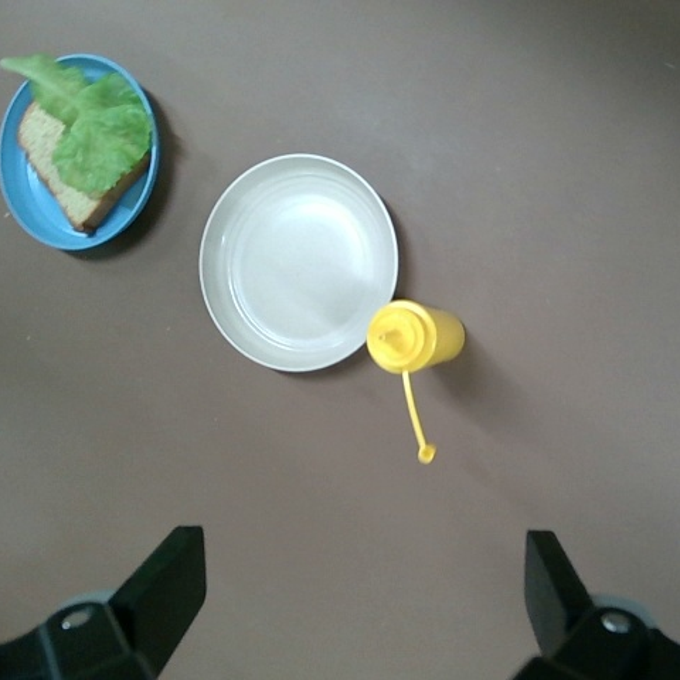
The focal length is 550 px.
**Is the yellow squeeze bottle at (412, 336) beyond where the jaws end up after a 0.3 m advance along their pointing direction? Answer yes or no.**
no

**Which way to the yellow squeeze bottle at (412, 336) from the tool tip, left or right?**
right

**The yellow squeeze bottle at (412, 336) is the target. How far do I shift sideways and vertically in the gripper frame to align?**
right 0.017 m and up 0.042 m

